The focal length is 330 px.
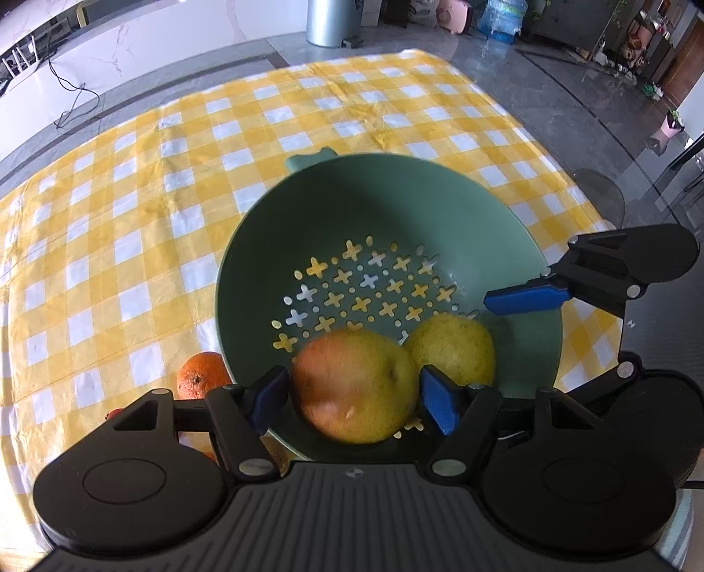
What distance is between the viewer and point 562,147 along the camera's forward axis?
1082 mm

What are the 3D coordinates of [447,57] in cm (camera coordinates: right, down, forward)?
(46.7, -117.4, 126.9)

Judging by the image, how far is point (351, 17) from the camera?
3.424 feet

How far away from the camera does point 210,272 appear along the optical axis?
0.795 ft

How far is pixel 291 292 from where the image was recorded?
0.775 feet

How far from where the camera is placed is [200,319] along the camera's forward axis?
22.6cm

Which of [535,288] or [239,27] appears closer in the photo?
[535,288]

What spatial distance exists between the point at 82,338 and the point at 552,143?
152.2 centimetres

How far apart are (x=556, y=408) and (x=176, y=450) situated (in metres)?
0.103

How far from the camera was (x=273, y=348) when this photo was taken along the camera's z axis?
0.661ft

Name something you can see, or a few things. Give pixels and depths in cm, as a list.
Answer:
- reddish pear (353,387): 12.7 cm

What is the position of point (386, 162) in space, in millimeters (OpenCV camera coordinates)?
(22, -88, 207)

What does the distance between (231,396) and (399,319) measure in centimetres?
16.7

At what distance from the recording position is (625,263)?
114 millimetres

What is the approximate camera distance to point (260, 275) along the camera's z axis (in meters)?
0.191

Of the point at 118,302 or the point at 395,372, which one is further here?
the point at 118,302

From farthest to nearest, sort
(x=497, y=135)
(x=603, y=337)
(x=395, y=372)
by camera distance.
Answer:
(x=497, y=135) > (x=603, y=337) > (x=395, y=372)

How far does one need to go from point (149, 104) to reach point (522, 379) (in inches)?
54.88
